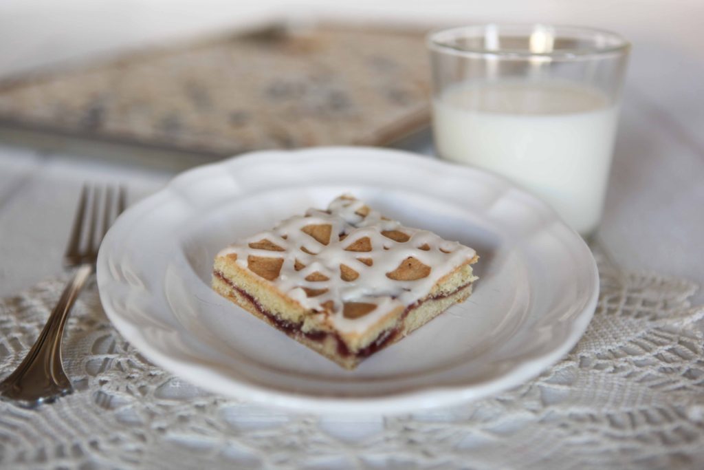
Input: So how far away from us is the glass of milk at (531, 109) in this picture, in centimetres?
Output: 45.4 cm
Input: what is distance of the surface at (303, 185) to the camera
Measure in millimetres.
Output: 451 mm
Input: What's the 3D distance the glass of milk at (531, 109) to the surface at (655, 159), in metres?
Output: 0.133 m
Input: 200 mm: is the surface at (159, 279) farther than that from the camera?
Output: yes
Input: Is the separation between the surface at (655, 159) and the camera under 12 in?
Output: no
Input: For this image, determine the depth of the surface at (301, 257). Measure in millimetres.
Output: 379 mm
